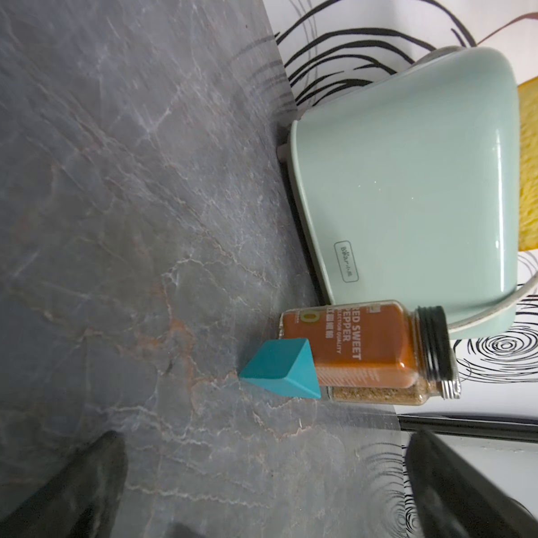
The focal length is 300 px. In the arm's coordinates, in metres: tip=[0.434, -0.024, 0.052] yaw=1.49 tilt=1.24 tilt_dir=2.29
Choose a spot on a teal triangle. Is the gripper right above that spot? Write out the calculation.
Teal triangle: pixel (280, 368)
Where the gripper would land: (156, 429)
Offset right in the picture ≈ 0.061 m
Offset up in the picture ≈ 0.020 m
Picture right, in the arm's axes = (cos(yaw), sin(yaw)) = (cos(1.49), sin(1.49)) = (0.081, 0.997)
Picture up, in the arm's axes = (-sin(yaw), cos(yaw)) = (-0.997, 0.081)
Move = offset right × picture right + offset up × picture up = 0.061 × (0.081, 0.997) + 0.020 × (-0.997, 0.081) = (-0.015, 0.062) m
Goal = tip + move = (0.434, -0.024) + (-0.015, 0.062) = (0.419, 0.038) m
Distance to move = √((-0.015)² + 0.062²) = 0.064 m
Lined up (within 0.02 m)? 0.064 ≥ 0.02, so no
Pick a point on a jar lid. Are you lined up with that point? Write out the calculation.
Jar lid: pixel (442, 368)
Where the gripper would land: (156, 429)
Offset right in the picture ≈ 0.106 m
Offset up in the picture ≈ 0.020 m
Picture right, in the arm's axes = (cos(yaw), sin(yaw)) = (cos(1.49), sin(1.49)) = (0.081, 0.997)
Picture up, in the arm's axes = (-sin(yaw), cos(yaw)) = (-0.997, 0.081)
Move = offset right × picture right + offset up × picture up = 0.106 × (0.081, 0.997) + 0.020 × (-0.997, 0.081) = (-0.011, 0.107) m
Goal = tip + move = (0.434, -0.024) + (-0.011, 0.107) = (0.423, 0.083) m
Distance to move = √((-0.011)² + 0.107²) = 0.108 m
Lined up (within 0.02 m)? 0.108 ≥ 0.02, so no
